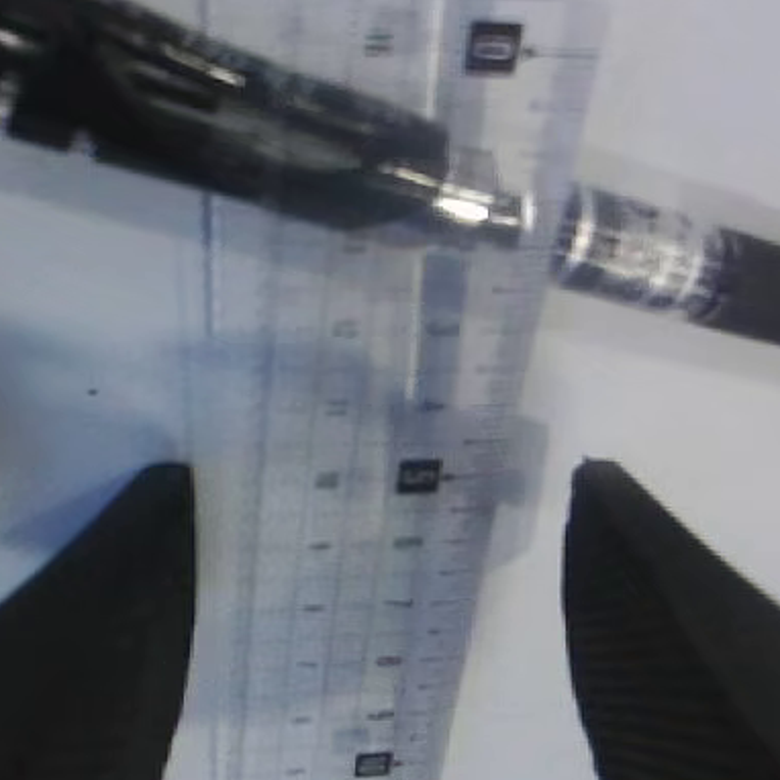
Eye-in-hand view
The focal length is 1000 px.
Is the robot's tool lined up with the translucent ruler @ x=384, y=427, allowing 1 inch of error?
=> yes
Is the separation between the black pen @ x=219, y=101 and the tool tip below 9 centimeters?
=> yes
